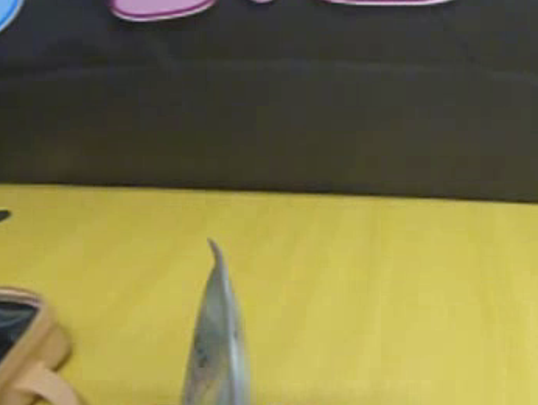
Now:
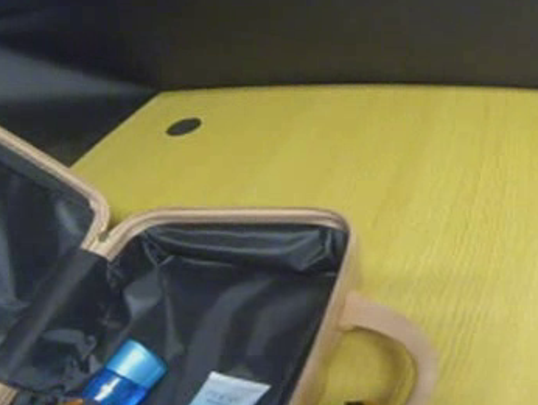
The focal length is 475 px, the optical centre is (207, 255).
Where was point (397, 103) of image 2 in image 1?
[182, 203]
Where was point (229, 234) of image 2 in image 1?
out of view
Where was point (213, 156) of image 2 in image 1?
[7, 245]
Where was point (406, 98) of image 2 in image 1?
[192, 198]
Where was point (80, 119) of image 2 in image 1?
out of view
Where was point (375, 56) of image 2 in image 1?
[162, 156]
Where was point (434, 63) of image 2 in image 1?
[218, 161]
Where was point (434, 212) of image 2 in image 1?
[172, 302]
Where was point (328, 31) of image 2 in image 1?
[119, 131]
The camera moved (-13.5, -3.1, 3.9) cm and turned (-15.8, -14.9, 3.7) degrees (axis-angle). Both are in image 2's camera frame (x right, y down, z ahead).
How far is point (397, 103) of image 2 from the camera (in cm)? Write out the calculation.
Same point in image 1: (182, 203)
Lens distortion: too large to triangulate
Depth ≈ 56.2 cm
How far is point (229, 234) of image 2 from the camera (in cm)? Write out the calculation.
Same point in image 1: out of view, so can't triangulate
Depth ≈ 40.2 cm
